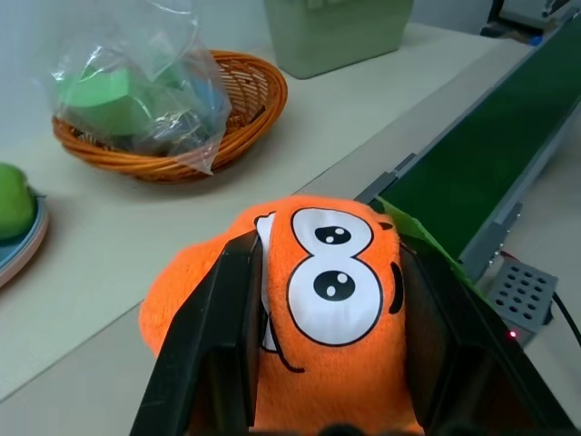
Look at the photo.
- front-most of the surface at (380, 352), the surface at (271, 205): the surface at (380, 352)
- front-most of the surface at (122, 188), the surface at (327, 330): the surface at (327, 330)
- front-most of the toy at (331, 299), the surface at (465, 64): the toy at (331, 299)
- front-most of the surface at (414, 118), the surface at (382, 62): the surface at (414, 118)
- the surface at (414, 118) to the toy at (331, 299) straight line: 0.475 m
- Euclidean the surface at (382, 62)–the surface at (465, 64): 0.142 m
